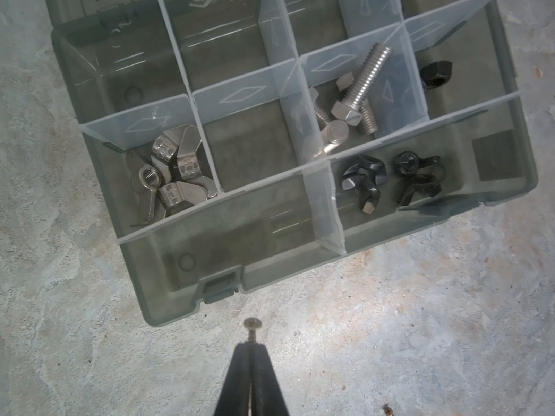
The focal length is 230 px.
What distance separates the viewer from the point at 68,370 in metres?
0.175

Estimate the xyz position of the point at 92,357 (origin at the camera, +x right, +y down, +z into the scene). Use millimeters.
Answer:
(-166, 125, 179)

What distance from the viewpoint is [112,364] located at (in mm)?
182

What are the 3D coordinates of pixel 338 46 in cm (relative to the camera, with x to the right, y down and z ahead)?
(3.7, -9.9, 16.6)

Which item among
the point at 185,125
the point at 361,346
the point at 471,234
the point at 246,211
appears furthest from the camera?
the point at 471,234

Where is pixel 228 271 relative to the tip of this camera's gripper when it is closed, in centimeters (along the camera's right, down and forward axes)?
(-3.1, -0.4, 10.7)

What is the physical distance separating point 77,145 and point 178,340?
0.184 metres

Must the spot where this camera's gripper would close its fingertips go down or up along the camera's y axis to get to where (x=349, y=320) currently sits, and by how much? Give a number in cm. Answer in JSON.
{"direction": "down", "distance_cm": 4.3}

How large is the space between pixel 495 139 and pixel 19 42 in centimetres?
39.7

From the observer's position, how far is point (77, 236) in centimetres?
17.9

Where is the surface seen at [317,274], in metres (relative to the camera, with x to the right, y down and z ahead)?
(0.035, 0.058, 0.219)

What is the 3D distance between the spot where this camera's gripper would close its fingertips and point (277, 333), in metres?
0.133

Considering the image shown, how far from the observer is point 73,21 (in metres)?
0.143

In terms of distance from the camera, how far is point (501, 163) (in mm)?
213

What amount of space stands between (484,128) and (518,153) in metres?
0.031

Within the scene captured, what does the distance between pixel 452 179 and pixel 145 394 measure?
339 mm

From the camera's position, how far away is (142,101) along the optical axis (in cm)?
19.0

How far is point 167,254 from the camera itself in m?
0.191

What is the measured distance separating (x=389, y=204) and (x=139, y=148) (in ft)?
0.749

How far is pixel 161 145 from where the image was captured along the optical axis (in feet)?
0.571

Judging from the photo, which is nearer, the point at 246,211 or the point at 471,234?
the point at 246,211

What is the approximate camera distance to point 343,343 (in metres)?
0.223

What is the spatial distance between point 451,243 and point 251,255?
0.191 metres

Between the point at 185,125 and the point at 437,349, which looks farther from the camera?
the point at 437,349

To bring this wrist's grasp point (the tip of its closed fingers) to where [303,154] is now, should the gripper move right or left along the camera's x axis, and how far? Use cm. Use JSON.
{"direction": "right", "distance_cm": 3.3}

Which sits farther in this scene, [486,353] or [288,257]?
[486,353]

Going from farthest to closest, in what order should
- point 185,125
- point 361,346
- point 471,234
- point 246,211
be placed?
point 471,234 > point 361,346 > point 246,211 > point 185,125
